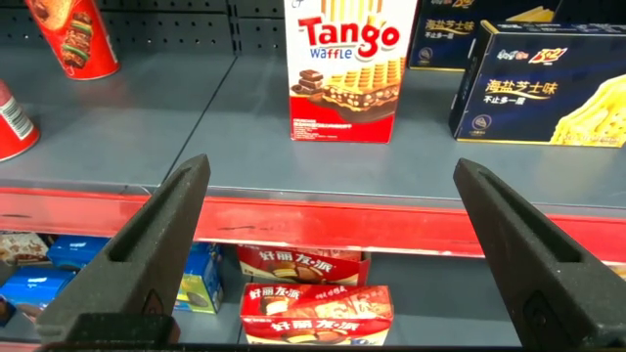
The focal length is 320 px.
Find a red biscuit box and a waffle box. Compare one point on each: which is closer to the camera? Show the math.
Red biscuit box: at (288, 264), depth ≈ 61.4 cm
Waffle box: at (309, 314), depth ≈ 50.6 cm
Depths: 50.6 < 61.4
Answer: waffle box
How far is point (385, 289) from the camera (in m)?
0.53
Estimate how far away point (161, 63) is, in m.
0.46
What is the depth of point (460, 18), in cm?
41.0
